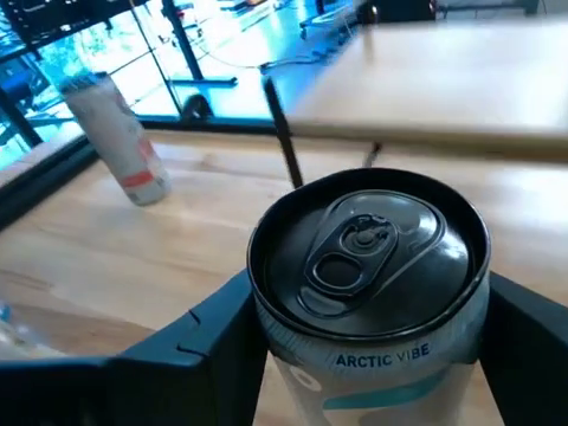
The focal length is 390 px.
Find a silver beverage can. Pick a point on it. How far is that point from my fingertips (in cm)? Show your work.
Where the fingertips would meet: pixel (379, 278), depth ≈ 10.9 cm
Silver beverage can: pixel (111, 126), depth ≈ 42.4 cm
Forward = object depth − fingertip depth = 42.4 − 10.9 = 31.5 cm
Right of the fingertips ≈ -26.6 cm
Down from the fingertips ≈ -11.5 cm
Straight-line distance = √(forward² + right² + down²) = √(31.5² + (-26.6)² + (-11.5)²) = 42.8 cm
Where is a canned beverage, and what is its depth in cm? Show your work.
Location: (369, 253)
Edges: (256, 297), (488, 297)
Apparent span = 488 − 256 = 232 px
Actual span ≈ 5.0 cm
Distance = focal length × actual span ÷ apparent span = 390 × 5.0 ÷ 232 = 8.4 cm
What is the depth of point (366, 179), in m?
0.106
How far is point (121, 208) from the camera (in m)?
0.503
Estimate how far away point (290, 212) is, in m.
0.101
